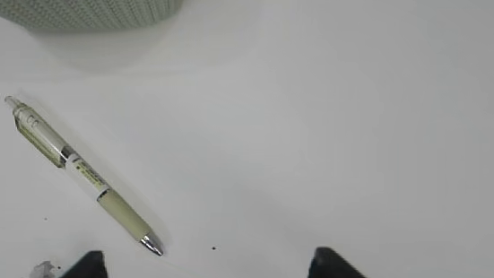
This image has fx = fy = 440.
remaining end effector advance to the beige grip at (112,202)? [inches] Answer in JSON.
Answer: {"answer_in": 5.9}
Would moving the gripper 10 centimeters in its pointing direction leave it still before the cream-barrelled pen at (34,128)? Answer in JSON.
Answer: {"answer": true}
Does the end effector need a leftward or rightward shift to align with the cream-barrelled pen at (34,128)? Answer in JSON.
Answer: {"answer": "left"}
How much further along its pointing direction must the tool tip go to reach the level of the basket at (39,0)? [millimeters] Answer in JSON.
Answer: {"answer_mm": 156}
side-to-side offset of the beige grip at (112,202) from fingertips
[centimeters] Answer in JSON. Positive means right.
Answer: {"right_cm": -5.7}
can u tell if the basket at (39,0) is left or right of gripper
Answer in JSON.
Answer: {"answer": "left"}
